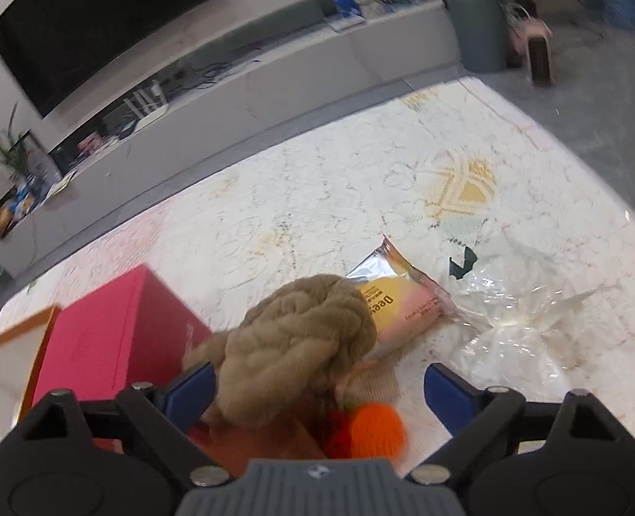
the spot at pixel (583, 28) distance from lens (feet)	4.7
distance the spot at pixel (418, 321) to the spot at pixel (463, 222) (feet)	0.4
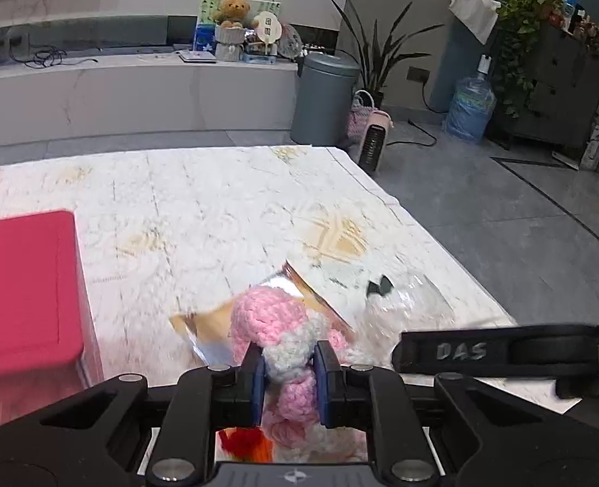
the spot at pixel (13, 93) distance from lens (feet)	4.2
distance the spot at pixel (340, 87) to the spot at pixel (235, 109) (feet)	1.6
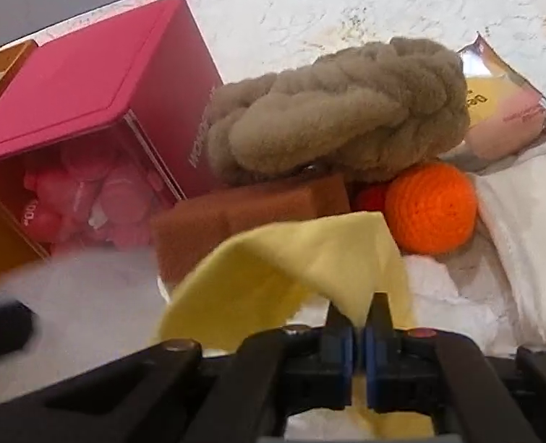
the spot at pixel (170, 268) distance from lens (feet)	0.8
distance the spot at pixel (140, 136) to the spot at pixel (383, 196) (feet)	0.4
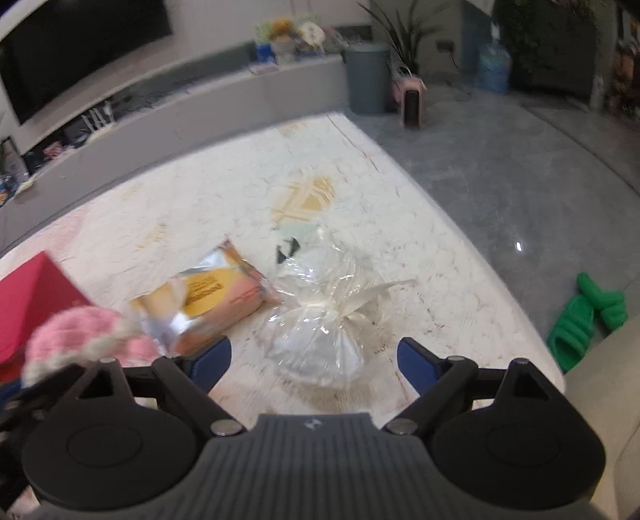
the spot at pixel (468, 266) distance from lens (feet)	0.9
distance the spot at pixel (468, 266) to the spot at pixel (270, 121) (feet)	5.2
